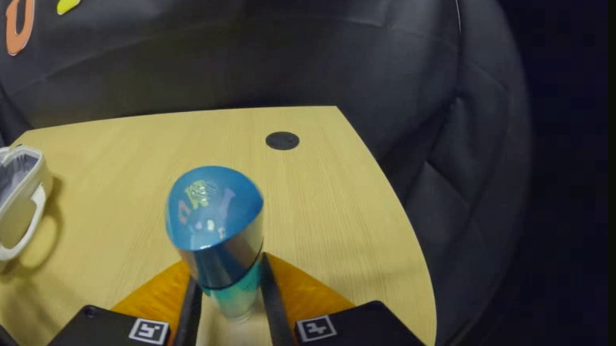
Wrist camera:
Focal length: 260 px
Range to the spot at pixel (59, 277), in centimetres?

About 15.7cm.

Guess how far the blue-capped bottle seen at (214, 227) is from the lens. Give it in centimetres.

It's about 7.5cm away.

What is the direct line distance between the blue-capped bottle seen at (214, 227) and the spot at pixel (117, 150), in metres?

Roughly 0.454m.

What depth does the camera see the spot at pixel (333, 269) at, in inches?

Roughly 9.3in from the viewpoint.

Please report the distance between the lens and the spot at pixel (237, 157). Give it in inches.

15.1in, roughly.

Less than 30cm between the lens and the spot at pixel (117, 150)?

No

